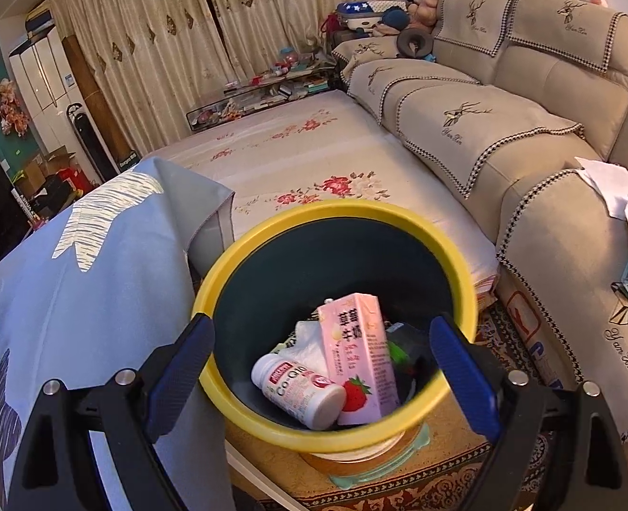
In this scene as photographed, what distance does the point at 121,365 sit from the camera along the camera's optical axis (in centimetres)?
16.8

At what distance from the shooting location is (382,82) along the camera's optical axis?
124.1 centimetres

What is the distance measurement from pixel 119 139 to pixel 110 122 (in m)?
0.203

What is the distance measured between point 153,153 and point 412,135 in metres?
2.126

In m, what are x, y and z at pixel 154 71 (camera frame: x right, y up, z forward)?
(-1.446, 1.613, 1.950)

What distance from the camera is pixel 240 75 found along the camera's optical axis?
227.3 cm

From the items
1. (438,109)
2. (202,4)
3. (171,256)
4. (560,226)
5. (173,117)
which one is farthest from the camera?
(173,117)

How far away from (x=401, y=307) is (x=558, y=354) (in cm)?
57.1

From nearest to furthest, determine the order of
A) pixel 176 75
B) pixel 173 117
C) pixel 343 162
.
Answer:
pixel 343 162
pixel 176 75
pixel 173 117

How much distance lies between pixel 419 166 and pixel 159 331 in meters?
1.150

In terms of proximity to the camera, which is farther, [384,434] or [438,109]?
[438,109]

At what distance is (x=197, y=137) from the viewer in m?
2.089

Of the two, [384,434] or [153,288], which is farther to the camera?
[153,288]

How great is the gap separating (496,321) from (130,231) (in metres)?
0.973

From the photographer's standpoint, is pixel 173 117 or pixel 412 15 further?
pixel 173 117

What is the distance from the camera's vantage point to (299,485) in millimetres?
611

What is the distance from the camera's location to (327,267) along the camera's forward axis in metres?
0.338

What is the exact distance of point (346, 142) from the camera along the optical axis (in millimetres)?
1395

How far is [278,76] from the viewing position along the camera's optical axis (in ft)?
6.706

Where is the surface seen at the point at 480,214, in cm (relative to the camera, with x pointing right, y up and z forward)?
(48.8, 11.5, 75.2)

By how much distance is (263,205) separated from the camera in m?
1.169

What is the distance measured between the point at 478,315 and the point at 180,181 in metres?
0.912

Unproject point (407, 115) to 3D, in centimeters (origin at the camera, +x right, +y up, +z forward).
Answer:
(37.4, 56.3, 104.1)
